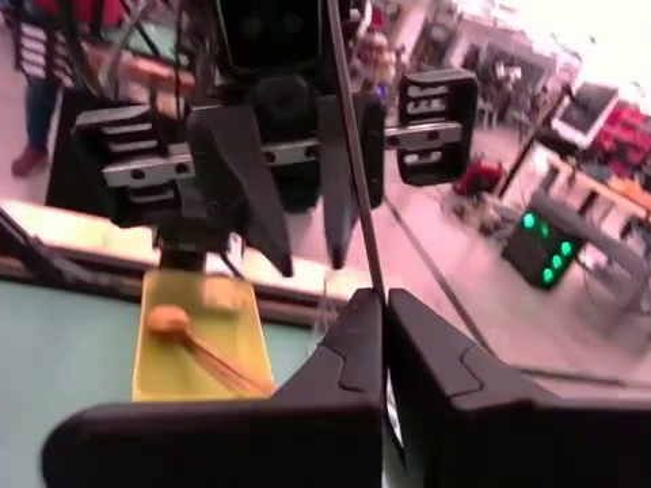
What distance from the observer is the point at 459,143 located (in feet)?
0.72

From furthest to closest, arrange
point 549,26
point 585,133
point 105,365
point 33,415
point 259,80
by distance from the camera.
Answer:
1. point 549,26
2. point 585,133
3. point 105,365
4. point 33,415
5. point 259,80

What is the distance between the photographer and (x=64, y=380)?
1.425 ft

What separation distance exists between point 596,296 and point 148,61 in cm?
340.9

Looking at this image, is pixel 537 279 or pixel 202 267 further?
pixel 537 279

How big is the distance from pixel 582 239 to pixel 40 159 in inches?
136.55

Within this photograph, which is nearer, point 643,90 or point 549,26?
point 643,90

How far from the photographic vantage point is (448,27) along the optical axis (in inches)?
182.65

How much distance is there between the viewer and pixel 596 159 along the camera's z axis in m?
3.48

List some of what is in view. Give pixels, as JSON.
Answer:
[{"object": "thin dark-looking spoon handle", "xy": [357, 161]}]

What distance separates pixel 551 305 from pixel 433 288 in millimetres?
1011

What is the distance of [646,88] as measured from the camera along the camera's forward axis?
155.42 inches

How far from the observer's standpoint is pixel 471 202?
164.13 inches

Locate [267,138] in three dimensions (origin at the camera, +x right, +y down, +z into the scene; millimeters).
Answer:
(-26, -48, 202)

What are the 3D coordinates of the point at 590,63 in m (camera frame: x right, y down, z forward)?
(2.644, -1.804, 4.296)

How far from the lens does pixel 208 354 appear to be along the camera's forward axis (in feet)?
1.52

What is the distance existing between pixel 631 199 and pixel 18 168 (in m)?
3.70

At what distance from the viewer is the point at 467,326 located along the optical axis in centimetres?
248.5
